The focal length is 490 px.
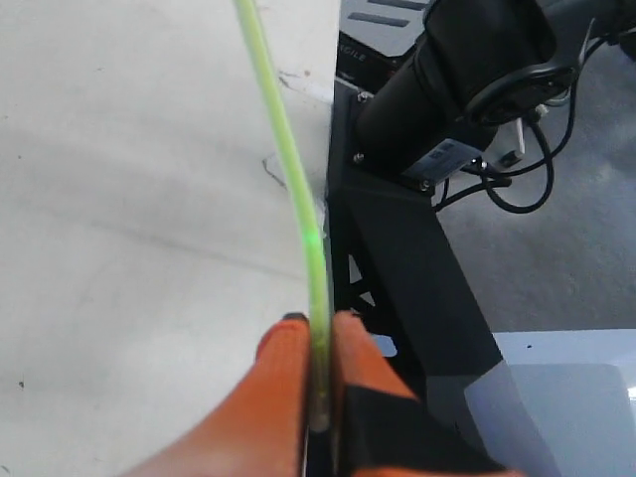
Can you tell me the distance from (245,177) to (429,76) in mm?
152

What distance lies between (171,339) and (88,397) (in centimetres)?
5.3

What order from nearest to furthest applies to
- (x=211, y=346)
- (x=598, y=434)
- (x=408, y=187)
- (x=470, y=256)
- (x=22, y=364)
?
(x=22, y=364) < (x=211, y=346) < (x=408, y=187) < (x=598, y=434) < (x=470, y=256)

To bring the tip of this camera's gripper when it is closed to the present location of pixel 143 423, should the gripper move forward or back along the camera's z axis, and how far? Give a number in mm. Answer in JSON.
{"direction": "forward", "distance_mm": 156}

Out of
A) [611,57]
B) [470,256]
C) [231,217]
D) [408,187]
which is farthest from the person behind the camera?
[611,57]

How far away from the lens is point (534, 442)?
0.282 m

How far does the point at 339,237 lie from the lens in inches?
15.96

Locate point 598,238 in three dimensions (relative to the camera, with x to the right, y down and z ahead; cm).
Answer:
(93.4, 7.3, 163.7)

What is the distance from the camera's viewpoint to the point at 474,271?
130.6cm

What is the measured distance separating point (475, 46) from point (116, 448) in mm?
311

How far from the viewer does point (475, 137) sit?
0.359 meters

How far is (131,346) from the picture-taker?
11.43 inches

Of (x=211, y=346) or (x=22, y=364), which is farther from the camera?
(x=211, y=346)

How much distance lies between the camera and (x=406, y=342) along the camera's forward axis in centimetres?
43.6

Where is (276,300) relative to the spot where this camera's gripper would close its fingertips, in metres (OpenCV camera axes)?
(-0.030, 0.028, 0.228)

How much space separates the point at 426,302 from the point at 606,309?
1.326 metres

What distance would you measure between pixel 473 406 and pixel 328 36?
34.9cm

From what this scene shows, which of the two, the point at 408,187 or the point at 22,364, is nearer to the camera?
the point at 22,364

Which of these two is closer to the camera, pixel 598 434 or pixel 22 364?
pixel 22 364

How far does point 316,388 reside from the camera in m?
0.106

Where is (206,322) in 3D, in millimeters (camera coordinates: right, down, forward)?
(-71, 69, 317)

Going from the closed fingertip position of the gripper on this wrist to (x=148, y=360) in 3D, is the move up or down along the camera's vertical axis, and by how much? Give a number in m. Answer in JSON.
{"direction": "down", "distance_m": 0.054}

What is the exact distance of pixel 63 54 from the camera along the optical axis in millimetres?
353

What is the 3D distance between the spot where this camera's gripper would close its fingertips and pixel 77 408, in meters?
0.207

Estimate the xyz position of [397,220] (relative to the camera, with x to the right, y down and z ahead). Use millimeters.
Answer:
(67, 3, 401)

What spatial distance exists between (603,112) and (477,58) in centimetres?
211.2

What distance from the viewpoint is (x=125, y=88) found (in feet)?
1.195
